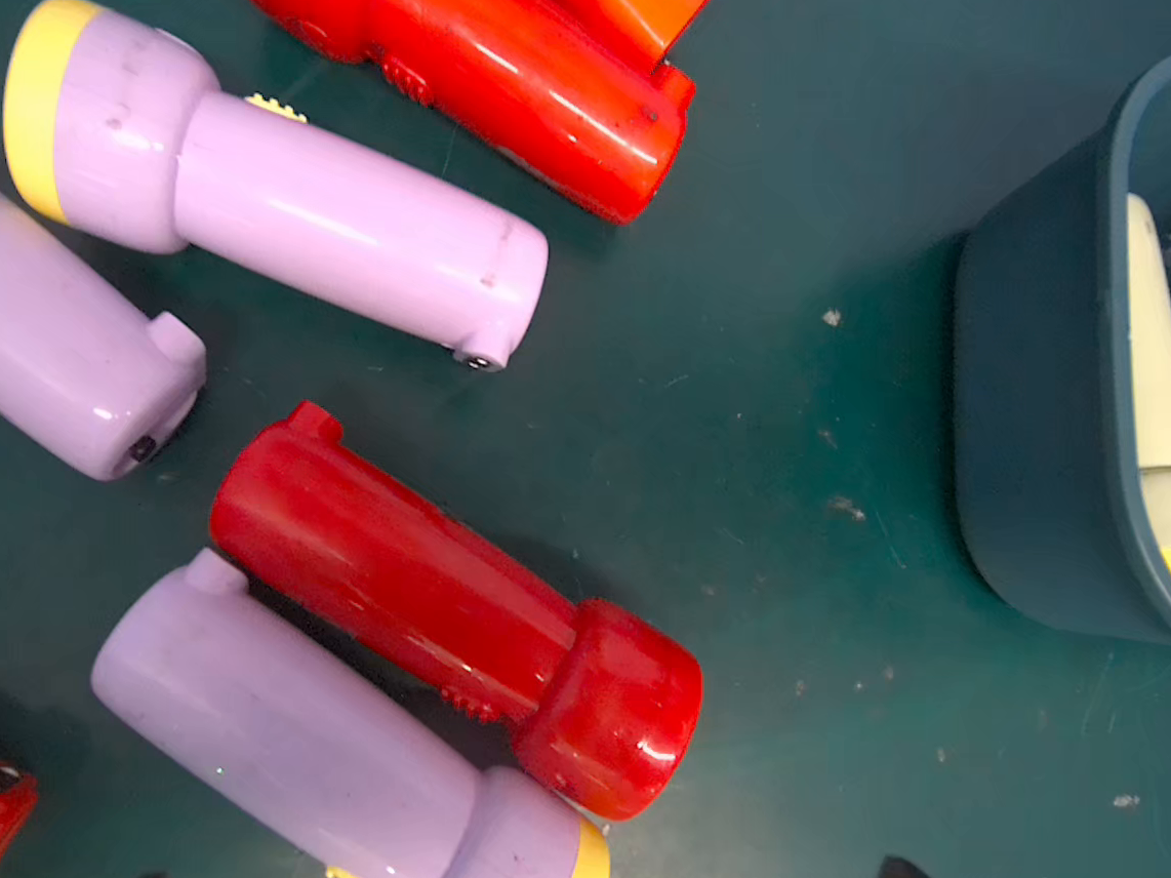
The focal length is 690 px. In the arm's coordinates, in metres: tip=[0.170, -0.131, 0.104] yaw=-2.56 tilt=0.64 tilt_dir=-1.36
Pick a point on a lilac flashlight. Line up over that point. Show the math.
Lilac flashlight: pixel (334, 773)
Where the gripper would land: (446, 742)
Offset right in the image ~ -0.025 m
Offset up in the image ~ -0.003 m
Image right, in the arm's axes = (cos(yaw), sin(yaw)) = (cos(-2.56), sin(-2.56)) = (-0.836, -0.549)
Image up, in the arm's axes = (-sin(yaw), cos(yaw)) = (0.549, -0.836)
Move = offset right * image right + offset up * image up = -0.025 * (-0.836, -0.549) + (-0.003) * (0.549, -0.836) = (0.019, 0.016) m
New position = tip + move = (0.170, -0.131) + (0.019, 0.016) = (0.189, -0.115) m
Length of the move = sqrt(0.019**2 + 0.016**2) = 0.025 m
Lined up already (within 0.02 m)? 0.025 >= 0.02, so no
